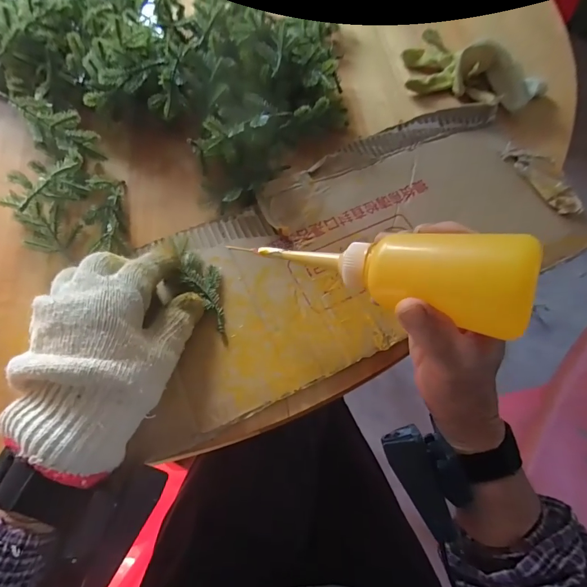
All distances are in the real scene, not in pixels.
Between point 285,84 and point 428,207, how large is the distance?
0.184 m

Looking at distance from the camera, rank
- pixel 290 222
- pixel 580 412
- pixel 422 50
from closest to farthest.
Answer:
pixel 290 222
pixel 422 50
pixel 580 412

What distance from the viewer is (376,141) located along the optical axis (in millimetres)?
382

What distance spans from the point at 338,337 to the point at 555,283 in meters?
1.247

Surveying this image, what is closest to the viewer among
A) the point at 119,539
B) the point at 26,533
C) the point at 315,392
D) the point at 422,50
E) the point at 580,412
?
the point at 26,533

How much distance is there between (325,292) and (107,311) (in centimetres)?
16.5

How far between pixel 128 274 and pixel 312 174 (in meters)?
0.197

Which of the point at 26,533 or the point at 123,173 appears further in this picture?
the point at 123,173

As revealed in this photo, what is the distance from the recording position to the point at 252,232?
338 millimetres

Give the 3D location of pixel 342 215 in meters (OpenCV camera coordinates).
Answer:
(0.046, -0.072, 0.348)

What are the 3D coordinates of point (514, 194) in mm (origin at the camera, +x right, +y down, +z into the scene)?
(212, -95, 361)

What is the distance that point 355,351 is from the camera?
0.295 metres

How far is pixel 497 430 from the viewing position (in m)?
0.248

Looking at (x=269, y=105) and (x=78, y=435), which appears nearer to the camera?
(x=78, y=435)

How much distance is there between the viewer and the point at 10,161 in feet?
1.216

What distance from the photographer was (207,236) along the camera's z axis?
1.100 feet

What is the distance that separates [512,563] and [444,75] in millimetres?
468

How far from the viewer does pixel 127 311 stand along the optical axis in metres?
0.238

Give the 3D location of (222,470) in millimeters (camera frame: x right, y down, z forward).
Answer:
(-70, 175, 372)

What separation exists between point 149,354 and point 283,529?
239mm

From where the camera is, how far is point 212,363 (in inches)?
11.30

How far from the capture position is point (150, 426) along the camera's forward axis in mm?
259

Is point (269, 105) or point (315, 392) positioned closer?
point (315, 392)
